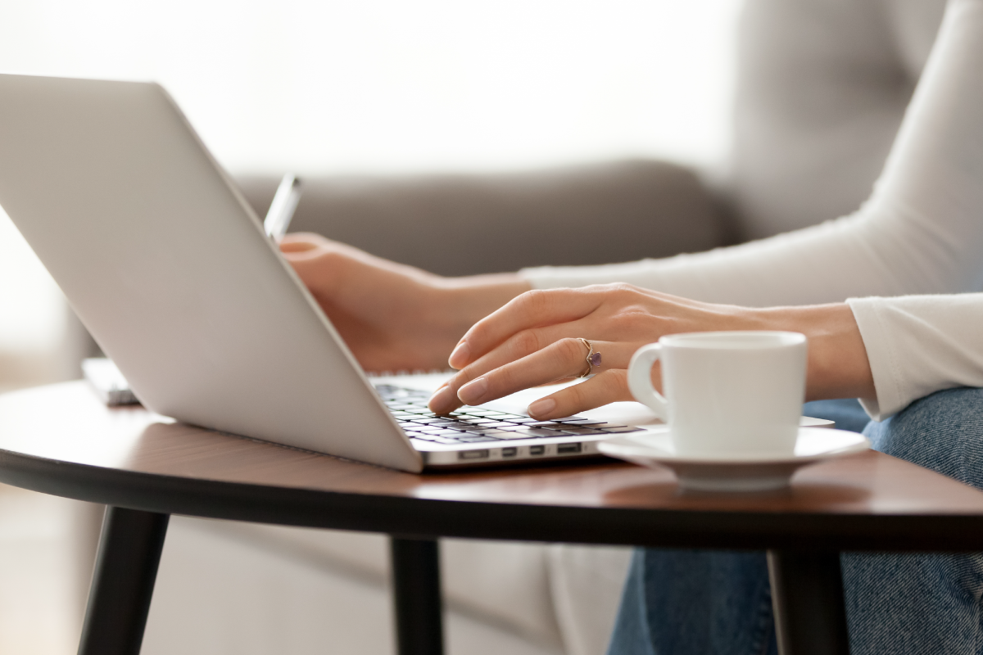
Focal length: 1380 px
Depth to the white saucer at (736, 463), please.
It's about 64.5 cm away.
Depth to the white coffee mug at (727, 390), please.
It's about 66.2 cm away.
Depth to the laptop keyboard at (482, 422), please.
It's about 83.2 cm away.
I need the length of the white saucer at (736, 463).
12.8 cm end to end.
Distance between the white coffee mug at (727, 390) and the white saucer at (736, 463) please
3.8 cm
